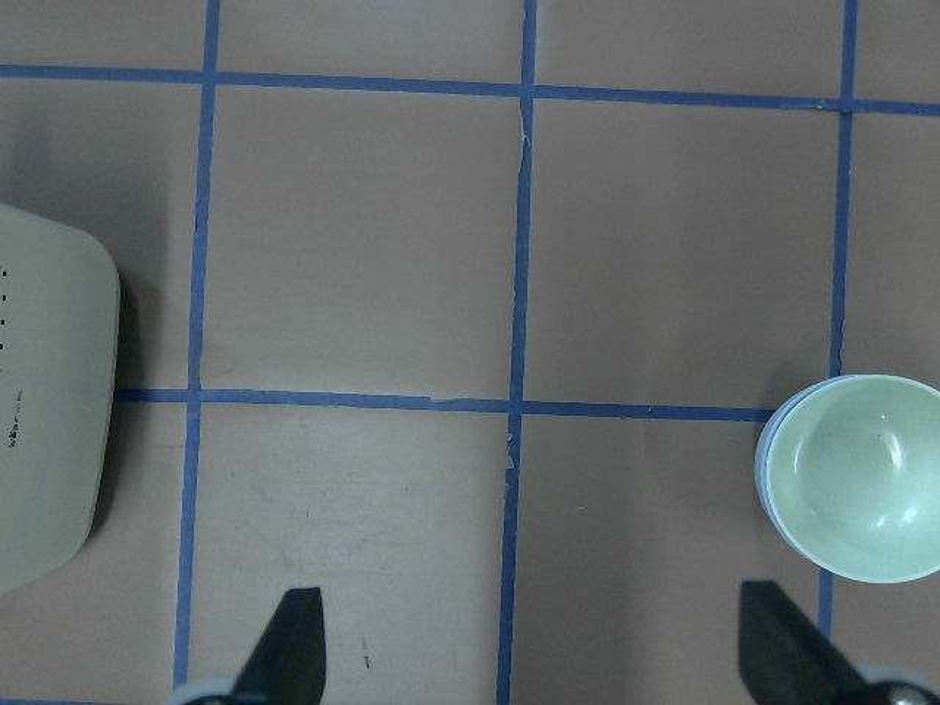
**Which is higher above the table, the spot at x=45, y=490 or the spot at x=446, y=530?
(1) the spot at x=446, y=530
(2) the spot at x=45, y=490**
(2)

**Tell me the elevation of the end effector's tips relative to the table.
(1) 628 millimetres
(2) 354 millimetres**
(2)

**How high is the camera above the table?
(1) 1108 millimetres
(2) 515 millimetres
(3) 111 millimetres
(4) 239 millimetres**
(2)

